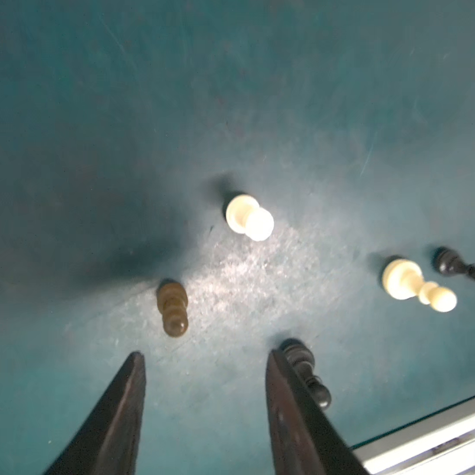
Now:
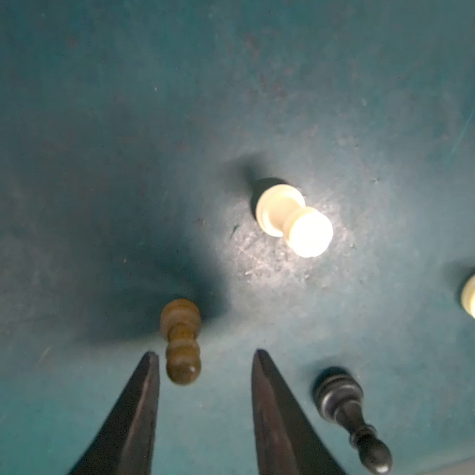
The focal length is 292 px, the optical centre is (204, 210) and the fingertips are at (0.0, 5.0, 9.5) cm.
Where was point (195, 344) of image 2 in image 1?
[184, 310]
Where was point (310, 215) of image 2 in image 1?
[260, 212]
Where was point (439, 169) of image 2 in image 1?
[353, 183]
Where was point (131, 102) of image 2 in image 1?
[138, 139]
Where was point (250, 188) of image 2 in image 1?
[221, 198]
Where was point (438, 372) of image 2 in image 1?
[372, 342]
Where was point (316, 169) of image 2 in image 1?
[267, 185]
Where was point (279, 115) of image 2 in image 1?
[240, 148]
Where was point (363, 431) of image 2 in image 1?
[311, 380]
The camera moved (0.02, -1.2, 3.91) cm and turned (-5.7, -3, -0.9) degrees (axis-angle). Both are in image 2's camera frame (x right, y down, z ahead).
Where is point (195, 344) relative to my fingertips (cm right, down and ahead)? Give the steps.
Match in image 1: (184, 310)
Lens distortion: small
With the camera's turn undone = (184, 310) rotated by (5.7, 3, 0.9) degrees = (198, 278)
Parallax in y = 278 − 344 = -66 px
Pixels from centre = 278 − 210 = 68 px
Depth = (focal length × move down − pixels from centre × move ahead) / parallax = (292 × (-1.2) − 68 × 3.91) / (-66) = (-350.4 − 265.88) / (-66) = -616.28 / (-66) = 9.3 cm
Right of the camera ≈ -0.3 cm
Down from the camera ≈ 4.0 cm
From the fingertips = (right, down, depth) − fingertips = (-0.3, 4.0, 9.3) − (0.0, 5.0, 9.5) = (-0.3, -1.0, -0.2) cm
Between the fingers? maybe
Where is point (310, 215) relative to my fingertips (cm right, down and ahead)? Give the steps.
Match in image 1: (260, 212)
Lens distortion: small
With the camera's turn undone = (260, 212) rotated by (5.7, 3, 0.9) degrees = (276, 184)
Parallax in x = 276 − 310 = -34 px
Pixels from centre = 276 − 204 = 72 px
Depth = (focal length × move right − pixels from centre × move ahead) / parallax = (292 × 0.02 − 72 × 3.91) / (-34) = (5.84 − 281.52) / (-34) = -275.68 / (-34) = 8.1 cm
Right of the camera = (x − centre x) × depth / focal length = (310 − 204) × 8.1 / 292 = 2.9 cm
Down from the camera = (y − centre y) × depth / focal length = (215 − 210) × 8.1 / 292 = 0.1 cm
From the fingertips = (right, down, depth) − fingertips = (2.9, 0.1, 8.1) − (0.0, 5.0, 9.5) = (2.9, -4.9, -1.4) cm
Between the fingers? no
